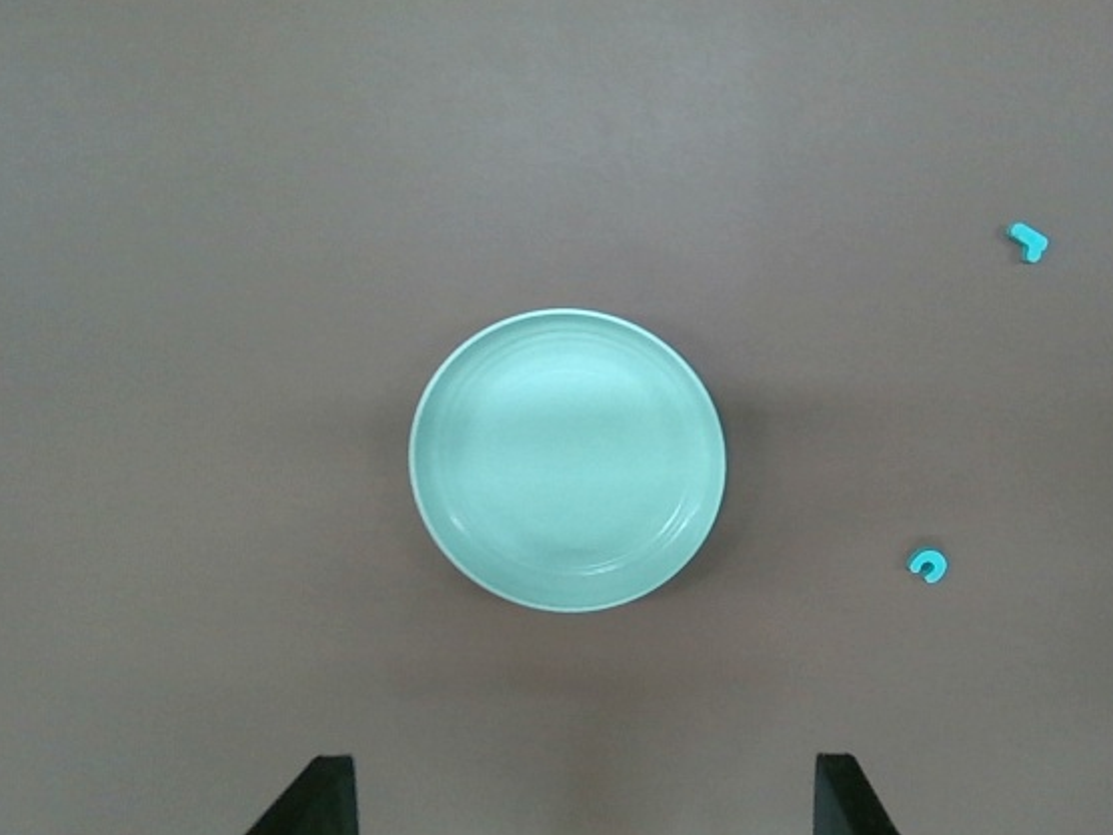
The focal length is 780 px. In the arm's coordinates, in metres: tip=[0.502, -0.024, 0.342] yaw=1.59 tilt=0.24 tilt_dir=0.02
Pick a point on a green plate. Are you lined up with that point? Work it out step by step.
Green plate: pixel (565, 449)
Spot straight below the gripper: (619, 399)
Error right in the picture ≈ -0.036 m
Error up in the picture ≈ -0.033 m
Picture right, in the arm's axes = (cos(yaw), sin(yaw)) = (cos(1.59), sin(1.59)) = (-0.019, 1.000)
Picture up, in the arm's axes = (-sin(yaw), cos(yaw)) = (-1.000, -0.019)
Move = error right × picture right + error up × picture up = -0.036 × (-0.019, 1.000) + (-0.033) × (-1.000, -0.019) = (0.034, -0.035) m
Goal = tip + move = (0.502, -0.024) + (0.034, -0.035) = (0.536, -0.059) m
Length of the move = √(0.034² + (-0.035)²) = 0.049 m
Lined up (within 0.02 m)? 0.049 ≥ 0.02, so no
